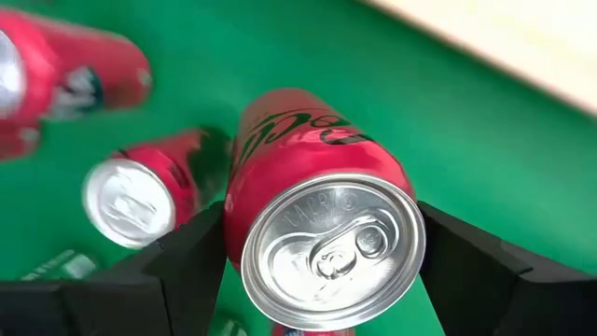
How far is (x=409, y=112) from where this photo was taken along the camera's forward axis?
10.46 inches

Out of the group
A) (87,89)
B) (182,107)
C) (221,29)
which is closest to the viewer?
(87,89)

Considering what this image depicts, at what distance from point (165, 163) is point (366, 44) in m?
0.186

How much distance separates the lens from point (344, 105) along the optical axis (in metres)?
0.270

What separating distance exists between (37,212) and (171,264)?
380 mm

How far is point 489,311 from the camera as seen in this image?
2.61 inches

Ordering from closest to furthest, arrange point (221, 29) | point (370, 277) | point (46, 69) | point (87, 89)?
1. point (370, 277)
2. point (46, 69)
3. point (87, 89)
4. point (221, 29)

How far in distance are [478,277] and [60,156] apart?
0.380 meters

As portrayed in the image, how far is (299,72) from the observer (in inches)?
10.52

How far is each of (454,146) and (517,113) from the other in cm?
5.6

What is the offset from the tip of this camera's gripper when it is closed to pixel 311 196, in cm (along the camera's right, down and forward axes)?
(-0.7, -1.1, -3.2)

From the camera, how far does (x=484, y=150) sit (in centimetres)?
26.7

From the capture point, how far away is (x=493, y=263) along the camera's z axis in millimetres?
64

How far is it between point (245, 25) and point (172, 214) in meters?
0.174

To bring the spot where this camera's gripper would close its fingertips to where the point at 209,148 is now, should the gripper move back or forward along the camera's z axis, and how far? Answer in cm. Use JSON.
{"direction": "forward", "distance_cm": 12.2}

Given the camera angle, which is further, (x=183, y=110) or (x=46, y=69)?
(x=183, y=110)

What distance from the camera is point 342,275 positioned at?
0.287 ft

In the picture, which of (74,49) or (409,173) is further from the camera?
(409,173)

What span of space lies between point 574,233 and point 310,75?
28.3cm

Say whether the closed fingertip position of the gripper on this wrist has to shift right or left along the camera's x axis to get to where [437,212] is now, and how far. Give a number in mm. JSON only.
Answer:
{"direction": "right", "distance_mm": 33}

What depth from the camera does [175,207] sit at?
0.176 m

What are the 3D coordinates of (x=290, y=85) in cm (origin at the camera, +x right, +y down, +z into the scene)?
(-0.5, -7.2, 27.1)

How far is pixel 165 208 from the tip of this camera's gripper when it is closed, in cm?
11.0

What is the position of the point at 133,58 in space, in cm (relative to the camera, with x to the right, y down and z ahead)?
(-13.7, -9.1, 25.3)

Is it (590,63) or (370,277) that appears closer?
(370,277)

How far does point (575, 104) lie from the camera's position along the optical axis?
0.216m

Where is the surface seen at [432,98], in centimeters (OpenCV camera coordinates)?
(11.7, -5.8, 26.0)
